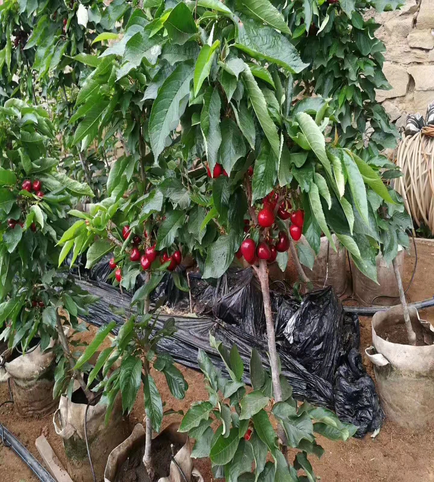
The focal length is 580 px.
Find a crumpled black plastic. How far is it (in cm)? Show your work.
Position in the image: (297, 338)
Edge pixels: (106, 285), (371, 379)
Apparent size = sqrt((371 - 106)^2 + (379 - 285)^2) = 281 px
Real size: about 92.5 cm
Depth = focal length * real size / apparent size = 580 * 92.5 / 281 = 190.9 cm
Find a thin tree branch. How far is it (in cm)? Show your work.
Position in the image: (404, 305)
Edge pixels: (394, 258), (413, 344)
Apparent size = sqrt((413 - 394)^2 + (344 - 258)^2) = 88 px
Real size: about 26.9 cm
Depth = focal length * real size / apparent size = 580 * 26.9 / 88 = 177.3 cm
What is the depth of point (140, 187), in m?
1.32
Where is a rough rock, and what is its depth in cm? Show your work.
Position in the image: (394, 81)
Edge pixels: (388, 98), (399, 65)
Apparent size = sqrt((399 - 388)^2 + (98 - 65)^2) = 35 px
Real size: about 16.4 cm
Depth = focal length * real size / apparent size = 580 * 16.4 / 35 = 271.8 cm
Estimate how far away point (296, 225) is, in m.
1.14
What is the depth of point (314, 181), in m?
1.03
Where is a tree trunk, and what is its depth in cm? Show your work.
Position in the image: (270, 328)
Edge pixels: (261, 259), (279, 401)
Apparent size = sqrt((279 - 261)^2 + (401 - 259)^2) = 143 px
Real size: about 29.6 cm
Depth = focal length * real size / apparent size = 580 * 29.6 / 143 = 120.1 cm
